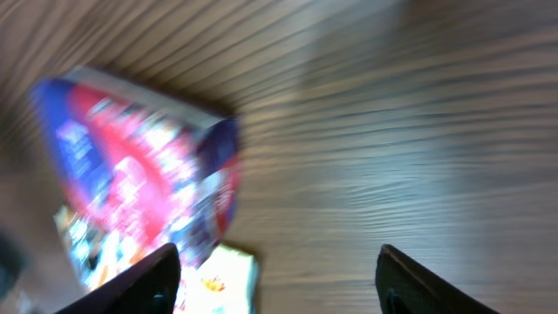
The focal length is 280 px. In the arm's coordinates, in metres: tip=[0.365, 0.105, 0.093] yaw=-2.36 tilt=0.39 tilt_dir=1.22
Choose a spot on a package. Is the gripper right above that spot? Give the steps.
Package: pixel (144, 151)
Going straight down, the gripper lands at: (333, 128)
Gap right in the picture ≈ -0.095 m
Gap up in the picture ≈ -0.004 m
Picture right, in the arm's axes = (cos(yaw), sin(yaw)) = (cos(-2.36), sin(-2.36)) = (-0.710, -0.704)
Picture up, in the arm's axes = (-sin(yaw), cos(yaw)) = (0.704, -0.710)
Move = gap right · picture right + gap up · picture up = -0.095 · (-0.710, -0.704) + (-0.004) · (0.704, -0.710) = (0.065, 0.070) m
Goal = tip + move = (0.365, 0.105) + (0.065, 0.070) = (0.430, 0.175) m
Distance to move = √(0.065² + 0.070²) = 0.096 m
Lined up (within 0.02 m)? 0.096 ≥ 0.02, so no
